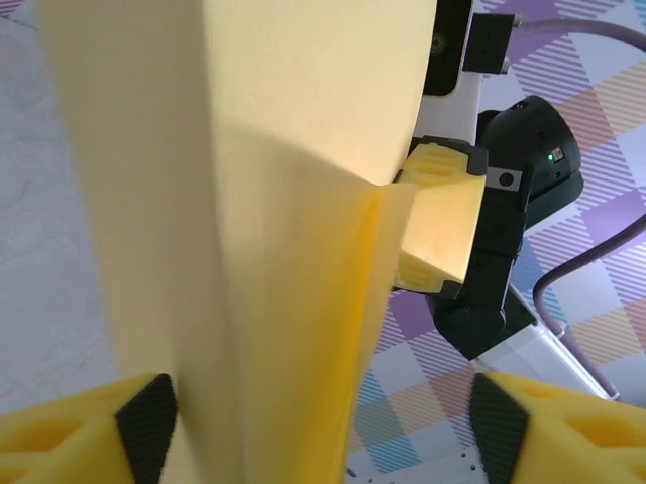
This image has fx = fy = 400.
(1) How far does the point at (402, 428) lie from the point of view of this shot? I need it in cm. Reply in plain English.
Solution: Relative to the camera, the point at (402, 428) sits at a depth of 74 cm.
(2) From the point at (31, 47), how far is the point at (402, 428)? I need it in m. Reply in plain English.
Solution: Taking depth into account, the point at (31, 47) and the point at (402, 428) are 0.86 m apart.
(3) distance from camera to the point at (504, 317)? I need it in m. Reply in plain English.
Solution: The z-distance from the camera to the point at (504, 317) is 0.27 m.
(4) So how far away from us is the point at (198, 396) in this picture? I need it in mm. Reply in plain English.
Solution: The point at (198, 396) lies at roughly 89 mm from the camera.
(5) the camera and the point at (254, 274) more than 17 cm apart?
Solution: No.
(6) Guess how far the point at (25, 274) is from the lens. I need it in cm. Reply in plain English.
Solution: From the lens, the point at (25, 274) is about 40 cm away.
